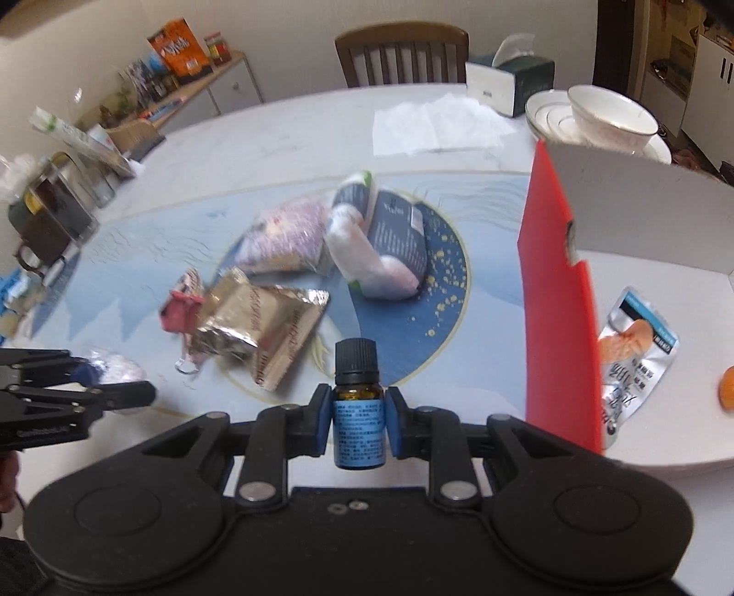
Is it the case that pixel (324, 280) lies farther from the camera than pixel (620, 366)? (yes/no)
yes
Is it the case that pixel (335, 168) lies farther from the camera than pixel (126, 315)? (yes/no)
yes
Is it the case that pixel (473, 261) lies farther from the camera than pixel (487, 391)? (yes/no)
yes
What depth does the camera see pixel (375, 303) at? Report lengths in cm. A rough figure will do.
approx. 28 cm
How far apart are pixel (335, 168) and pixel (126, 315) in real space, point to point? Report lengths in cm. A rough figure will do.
approx. 31 cm
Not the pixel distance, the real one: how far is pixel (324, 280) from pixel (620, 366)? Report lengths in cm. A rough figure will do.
approx. 25 cm
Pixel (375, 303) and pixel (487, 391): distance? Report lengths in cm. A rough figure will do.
approx. 11 cm
